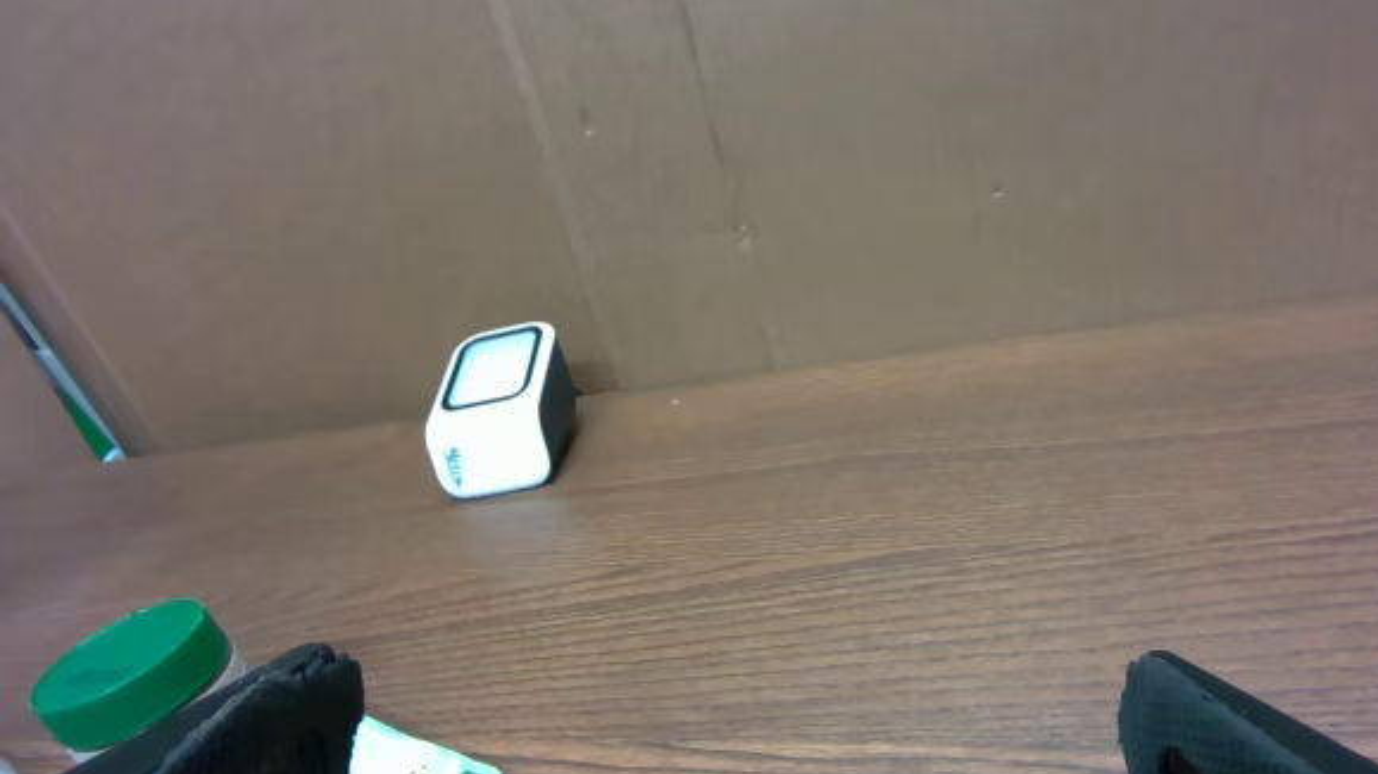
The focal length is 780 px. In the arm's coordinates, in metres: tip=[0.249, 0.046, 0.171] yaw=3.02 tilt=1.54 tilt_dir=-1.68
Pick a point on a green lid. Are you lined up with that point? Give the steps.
Green lid: at (151, 658)
Going straight down, the gripper lands: below the image
Offset right in the image ≈ -0.287 m
Offset up in the image ≈ 0.168 m
Image right, in the arm's axes = (cos(yaw), sin(yaw)) = (cos(3.02), sin(3.02)) = (-0.993, 0.121)
Image up, in the arm's axes = (-sin(yaw), cos(yaw)) = (-0.121, -0.993)
Move = offset right * image right + offset up * image up = -0.287 * (-0.993, 0.121) + 0.168 * (-0.121, -0.993) = (0.265, -0.202) m
Goal = tip + move = (0.249, 0.046) + (0.265, -0.202) = (0.514, -0.156) m
Distance to move = sqrt(0.265^2 + (-0.202)^2) = 0.333 m
Lined up (within 0.02 m)? 0.333 >= 0.02, so no
